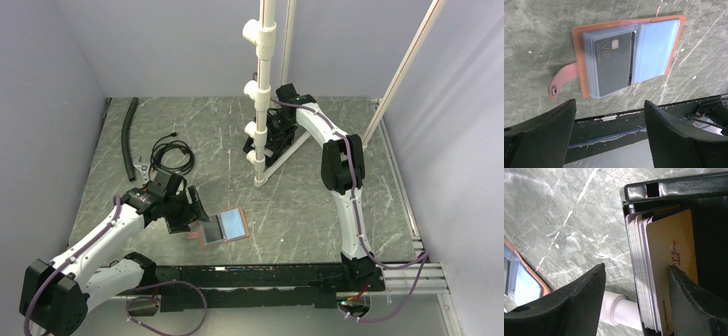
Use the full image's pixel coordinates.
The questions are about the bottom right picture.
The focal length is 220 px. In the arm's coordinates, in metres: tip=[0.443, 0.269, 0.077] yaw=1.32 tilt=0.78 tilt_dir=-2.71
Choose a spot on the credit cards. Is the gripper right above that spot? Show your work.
Credit cards: at (642, 248)
Spot straight below the gripper: (672, 247)
Error right in the picture ≈ 0.010 m (measured parallel to the ground, though from here the point appears left of the landing spot)
Error up in the picture ≈ 0.019 m
Picture right, in the arm's axes = (cos(yaw), sin(yaw)) = (cos(1.32), sin(1.32)) = (0.248, 0.969)
Picture up, in the arm's axes = (-sin(yaw), cos(yaw)) = (-0.969, 0.248)
Move = error right × picture right + error up × picture up = 0.010 × (0.248, 0.969) + 0.019 × (-0.969, 0.248) = (-0.016, 0.014) m
Target = tip + move = (0.443, 0.269) + (-0.016, 0.014) = (0.427, 0.283) m
Distance to move = √((-0.016)² + 0.014²) = 0.021 m
Lined up (within 0.02 m)? 0.021 ≥ 0.02, so no
